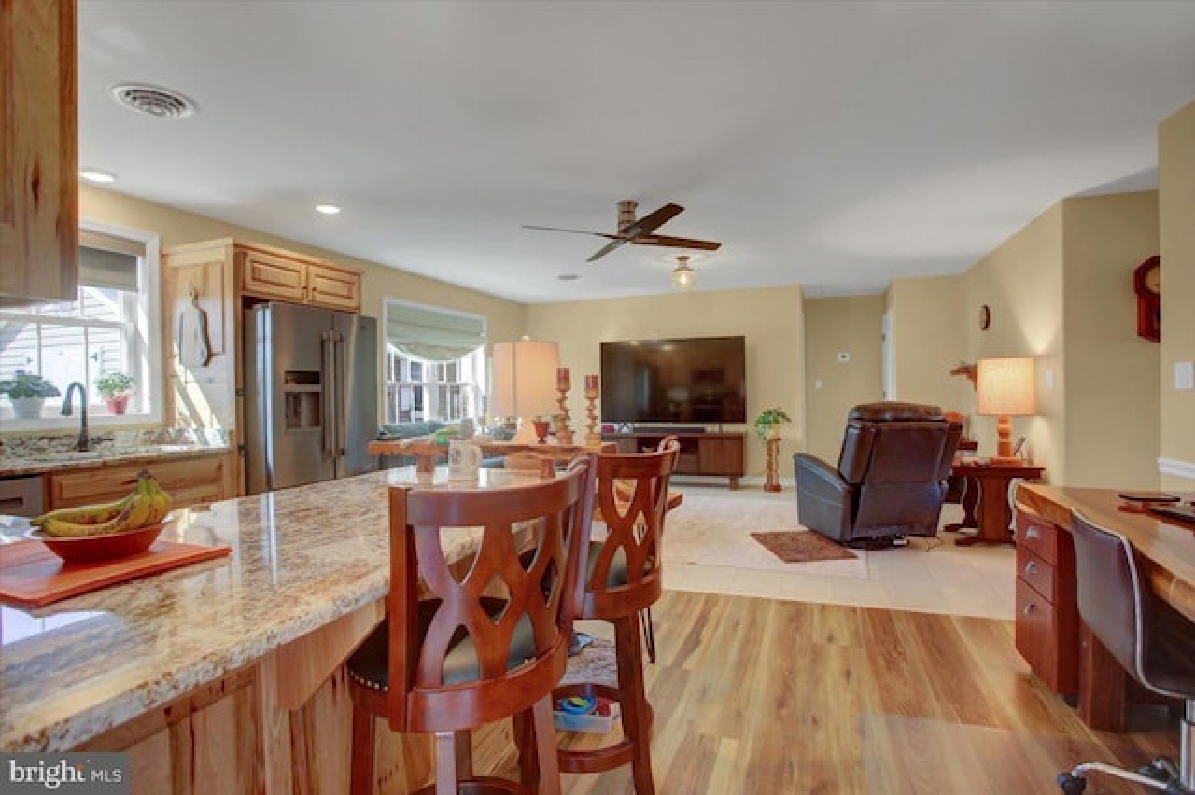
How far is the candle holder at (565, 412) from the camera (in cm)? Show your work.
Edges: (561, 389), (566, 436)
Actual span ≈ 17.9 cm
Span in pixels = √((566 - 561)² + (436 - 389)²) = 47 px
Focal length ≈ 600 px
Distance from the camera = focal length · actual span / span in pixels = 600 · 17.9 / 47 = 228.5 cm
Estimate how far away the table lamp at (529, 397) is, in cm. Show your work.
Edges: (526, 338), (523, 442)
Actual span ≈ 39.2 cm
Span in pixels = √((526 - 523)² + (442 - 338)²) = 104 px
Distance from the camera = focal length · actual span / span in pixels = 600 · 39.2 / 104 = 226.2 cm
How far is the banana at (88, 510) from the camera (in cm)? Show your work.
Edges: (32, 524), (126, 504)
Actual span ≈ 18.2 cm
Span in pixels = √((126 - 32)² + (524 - 504)²) = 96 px
Distance from the camera = focal length · actual span / span in pixels = 600 · 18.2 / 96 = 113.8 cm
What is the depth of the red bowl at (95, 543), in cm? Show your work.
Edges: (41, 541), (163, 528)
Actual span ≈ 21.5 cm
Span in pixels = √((163 - 41)² + (541 - 528)²) = 123 px
Distance from the camera = focal length · actual span / span in pixels = 600 · 21.5 / 123 = 104.9 cm
